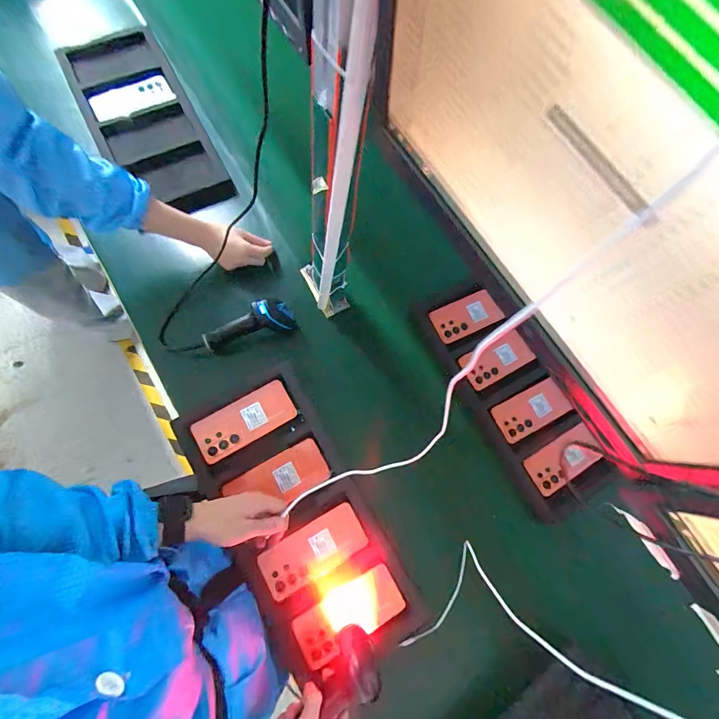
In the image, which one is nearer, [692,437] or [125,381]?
[692,437]

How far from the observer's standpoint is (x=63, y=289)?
103.6 centimetres

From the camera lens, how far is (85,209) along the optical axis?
62.5 centimetres

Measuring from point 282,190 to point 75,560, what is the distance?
75.3 cm

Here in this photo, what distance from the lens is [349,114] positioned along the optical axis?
1.162 ft

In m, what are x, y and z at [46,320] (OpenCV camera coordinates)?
(-1.215, -0.150, 1.410)

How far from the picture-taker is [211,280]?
0.780m

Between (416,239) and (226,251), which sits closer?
(416,239)

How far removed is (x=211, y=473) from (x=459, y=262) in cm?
60.2

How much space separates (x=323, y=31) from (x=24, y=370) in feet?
5.543

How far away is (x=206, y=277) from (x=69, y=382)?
3.558ft

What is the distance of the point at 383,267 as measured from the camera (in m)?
0.714

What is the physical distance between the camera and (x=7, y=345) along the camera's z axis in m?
1.398

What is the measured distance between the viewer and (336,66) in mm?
322

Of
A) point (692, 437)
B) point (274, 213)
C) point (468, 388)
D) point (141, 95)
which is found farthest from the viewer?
point (141, 95)

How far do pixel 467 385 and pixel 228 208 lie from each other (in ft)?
2.234

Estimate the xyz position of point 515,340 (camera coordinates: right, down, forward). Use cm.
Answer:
(33.3, -4.0, 77.8)

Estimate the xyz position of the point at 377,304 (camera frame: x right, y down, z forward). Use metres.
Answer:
(0.038, -0.117, 0.780)

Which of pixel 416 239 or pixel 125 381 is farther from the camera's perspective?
pixel 125 381

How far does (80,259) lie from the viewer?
1355mm

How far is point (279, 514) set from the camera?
0.515 meters

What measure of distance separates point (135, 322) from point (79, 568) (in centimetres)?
57.5

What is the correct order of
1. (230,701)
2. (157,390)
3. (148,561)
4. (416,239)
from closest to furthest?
1. (148,561)
2. (230,701)
3. (416,239)
4. (157,390)
